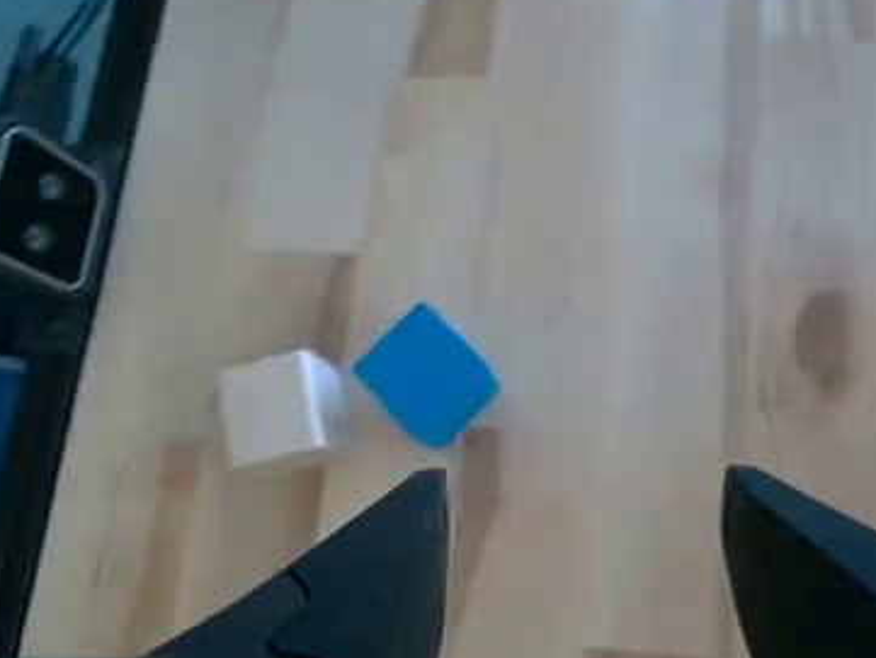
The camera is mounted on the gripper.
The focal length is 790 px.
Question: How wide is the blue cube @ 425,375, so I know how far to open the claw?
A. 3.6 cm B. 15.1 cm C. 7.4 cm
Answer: A. 3.6 cm

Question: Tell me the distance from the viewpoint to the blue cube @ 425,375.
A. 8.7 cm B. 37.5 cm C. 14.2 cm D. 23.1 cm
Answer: D. 23.1 cm

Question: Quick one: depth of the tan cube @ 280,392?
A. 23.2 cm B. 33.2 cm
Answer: A. 23.2 cm

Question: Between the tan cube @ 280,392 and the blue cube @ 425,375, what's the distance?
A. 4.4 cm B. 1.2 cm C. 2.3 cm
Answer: A. 4.4 cm

